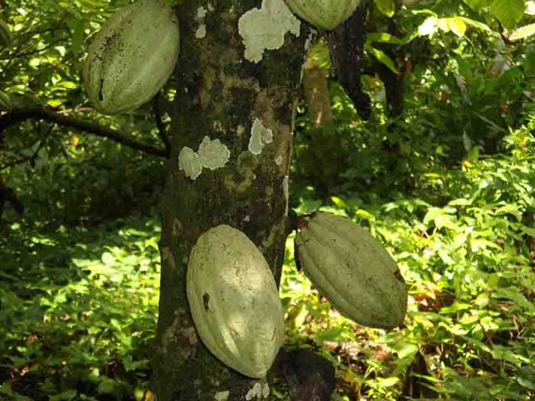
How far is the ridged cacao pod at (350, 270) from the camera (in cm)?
174.2
